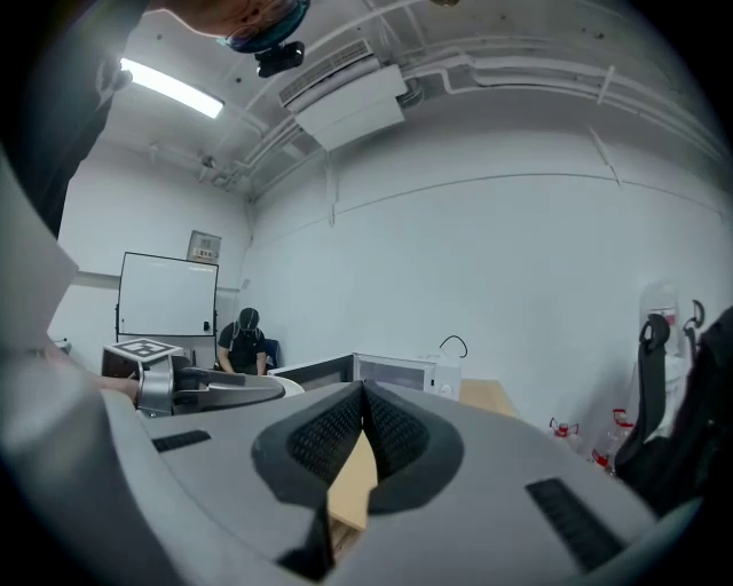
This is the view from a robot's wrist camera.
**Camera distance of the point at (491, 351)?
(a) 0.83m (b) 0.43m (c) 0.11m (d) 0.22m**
a

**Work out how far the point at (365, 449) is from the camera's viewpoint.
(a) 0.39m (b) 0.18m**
a

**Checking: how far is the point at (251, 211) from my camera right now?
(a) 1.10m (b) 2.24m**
b

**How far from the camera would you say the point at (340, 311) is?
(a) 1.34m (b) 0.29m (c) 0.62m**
a

